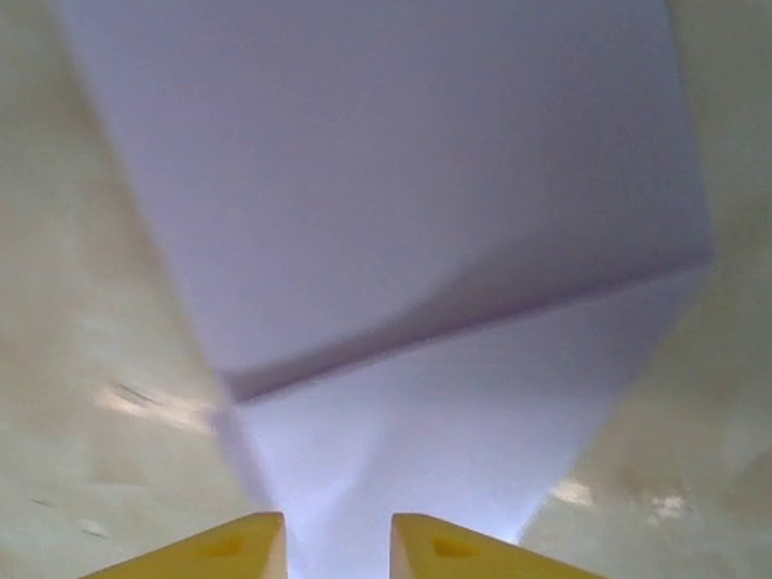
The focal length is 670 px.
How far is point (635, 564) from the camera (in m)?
0.139
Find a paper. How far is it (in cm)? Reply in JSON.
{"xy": [388, 170], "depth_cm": 13.2}
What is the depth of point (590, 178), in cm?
12.6
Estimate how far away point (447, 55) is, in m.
0.126
